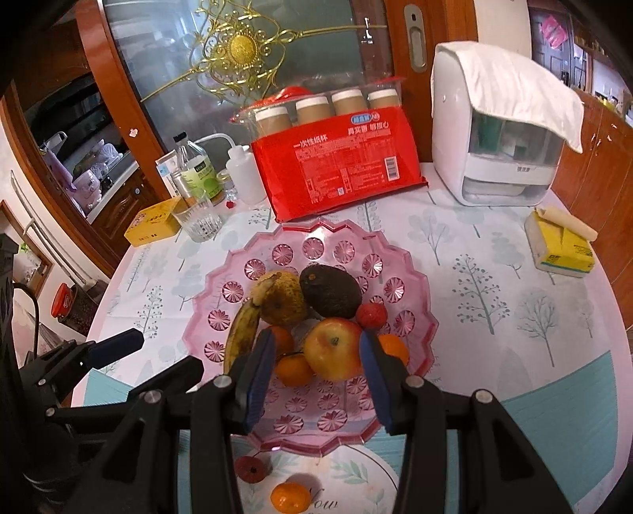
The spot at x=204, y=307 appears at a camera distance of 0.277 m.
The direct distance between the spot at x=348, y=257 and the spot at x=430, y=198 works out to 0.229 m.
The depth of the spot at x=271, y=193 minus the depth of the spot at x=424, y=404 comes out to 0.320 m.
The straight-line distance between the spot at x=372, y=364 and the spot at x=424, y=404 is 0.033 m.
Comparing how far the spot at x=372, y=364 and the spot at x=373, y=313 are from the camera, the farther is the spot at x=373, y=313.
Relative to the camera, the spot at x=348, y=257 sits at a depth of 0.309 m.
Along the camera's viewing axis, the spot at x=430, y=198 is 0.403 m out.
